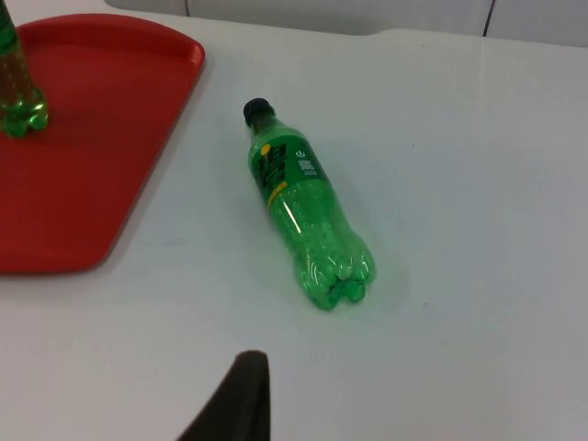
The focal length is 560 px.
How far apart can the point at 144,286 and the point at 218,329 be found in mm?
78

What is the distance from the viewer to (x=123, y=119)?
61.1 cm

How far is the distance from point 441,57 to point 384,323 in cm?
39.2

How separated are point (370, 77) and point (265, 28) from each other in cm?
16.9

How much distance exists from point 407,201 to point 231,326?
208 millimetres

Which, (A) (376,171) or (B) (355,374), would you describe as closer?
(B) (355,374)

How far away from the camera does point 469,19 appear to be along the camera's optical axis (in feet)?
2.292

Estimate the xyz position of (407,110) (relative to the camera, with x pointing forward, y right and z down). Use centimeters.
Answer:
(62.2, 12.7, -14.0)

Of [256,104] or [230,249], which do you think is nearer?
[230,249]

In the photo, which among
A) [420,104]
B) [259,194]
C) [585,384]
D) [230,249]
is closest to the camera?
[585,384]

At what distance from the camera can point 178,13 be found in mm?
781

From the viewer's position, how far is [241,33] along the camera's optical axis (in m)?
0.729

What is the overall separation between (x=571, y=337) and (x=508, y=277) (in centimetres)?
6.8

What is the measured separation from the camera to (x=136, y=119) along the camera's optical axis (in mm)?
611

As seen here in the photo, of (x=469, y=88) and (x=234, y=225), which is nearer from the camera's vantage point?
(x=234, y=225)

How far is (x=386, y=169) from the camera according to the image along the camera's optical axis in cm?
56.2

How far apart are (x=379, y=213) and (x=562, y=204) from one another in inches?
6.74

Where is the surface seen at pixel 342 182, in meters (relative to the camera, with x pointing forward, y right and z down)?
(0.551, 0.049, -0.054)

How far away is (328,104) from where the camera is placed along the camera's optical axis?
63.2cm

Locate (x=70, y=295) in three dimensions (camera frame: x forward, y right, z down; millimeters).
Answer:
(466, -184, 49)

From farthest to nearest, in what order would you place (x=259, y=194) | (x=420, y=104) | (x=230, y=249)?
(x=420, y=104)
(x=259, y=194)
(x=230, y=249)

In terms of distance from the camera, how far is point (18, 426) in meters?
0.395

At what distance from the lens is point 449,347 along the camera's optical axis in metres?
0.433
